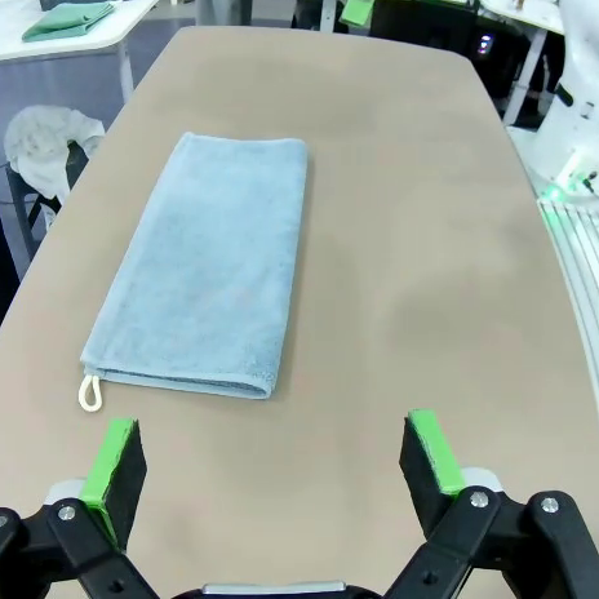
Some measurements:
Question: Is the towel seen at x=191, y=318 more than 9 centimetres wide, edge to edge?
A) Yes
B) No
Answer: A

